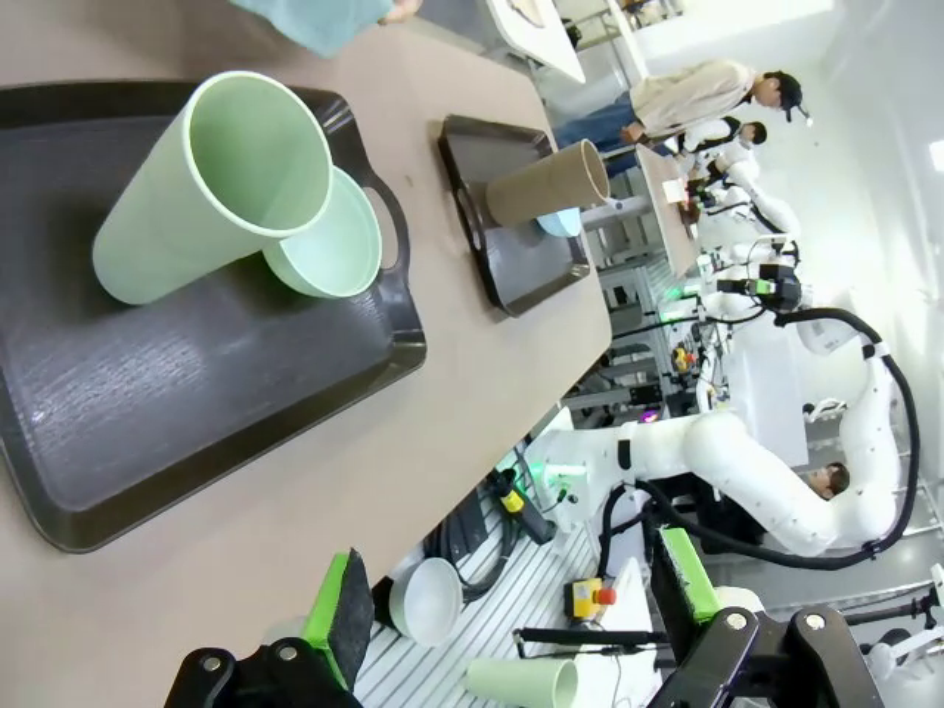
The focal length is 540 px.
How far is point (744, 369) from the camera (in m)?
2.367
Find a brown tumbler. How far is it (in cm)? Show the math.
Position in the image: (542, 186)
Edges: (539, 160), (552, 213)
Size in the image = sqrt((552 - 539)**2 + (213 - 160)**2) = 55 px
Real size ~ 7.4 cm
Depth = focal length * real size / size in the image = 540 * 7.4 / 55 = 72.7 cm
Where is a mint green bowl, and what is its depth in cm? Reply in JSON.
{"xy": [334, 244], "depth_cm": 43.5}
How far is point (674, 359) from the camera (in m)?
2.279
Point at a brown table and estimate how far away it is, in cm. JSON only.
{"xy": [444, 429], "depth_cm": 57.8}
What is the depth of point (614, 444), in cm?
99.0
